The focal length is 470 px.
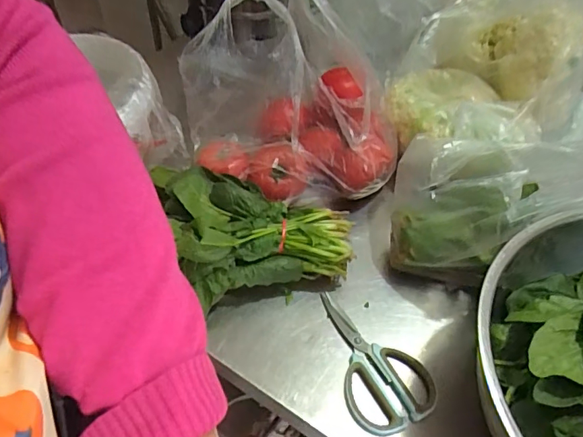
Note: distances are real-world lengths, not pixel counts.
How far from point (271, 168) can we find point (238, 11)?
34.3 centimetres

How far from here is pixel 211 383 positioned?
21.9cm

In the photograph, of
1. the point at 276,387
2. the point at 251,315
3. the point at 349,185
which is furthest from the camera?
the point at 349,185

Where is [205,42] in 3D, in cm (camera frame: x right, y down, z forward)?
(-11.7, -23.8, 64.5)

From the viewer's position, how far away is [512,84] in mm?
767

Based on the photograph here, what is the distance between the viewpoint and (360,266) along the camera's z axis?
67.5cm

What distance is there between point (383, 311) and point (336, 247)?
112 millimetres

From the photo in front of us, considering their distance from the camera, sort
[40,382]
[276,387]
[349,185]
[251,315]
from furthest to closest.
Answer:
[349,185] → [251,315] → [276,387] → [40,382]

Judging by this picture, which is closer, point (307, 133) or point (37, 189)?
point (37, 189)

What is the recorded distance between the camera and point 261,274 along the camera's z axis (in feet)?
1.94

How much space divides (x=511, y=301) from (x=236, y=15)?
66.1 cm

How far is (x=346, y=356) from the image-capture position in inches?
22.81

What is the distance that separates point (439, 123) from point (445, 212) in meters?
0.16

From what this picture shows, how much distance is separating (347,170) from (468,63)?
0.32m

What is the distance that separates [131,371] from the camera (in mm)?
199

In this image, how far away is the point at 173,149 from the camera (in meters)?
0.70

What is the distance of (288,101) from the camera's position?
0.70 meters

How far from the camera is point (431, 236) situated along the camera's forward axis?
603 mm

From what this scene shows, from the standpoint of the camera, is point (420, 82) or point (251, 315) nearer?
point (251, 315)

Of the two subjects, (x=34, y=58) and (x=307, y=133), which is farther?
(x=307, y=133)

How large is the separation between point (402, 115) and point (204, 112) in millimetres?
298

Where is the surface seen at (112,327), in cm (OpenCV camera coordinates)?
(-8.0, 4.8, 20.2)

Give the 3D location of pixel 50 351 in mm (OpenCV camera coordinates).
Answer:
(-110, 60, 204)
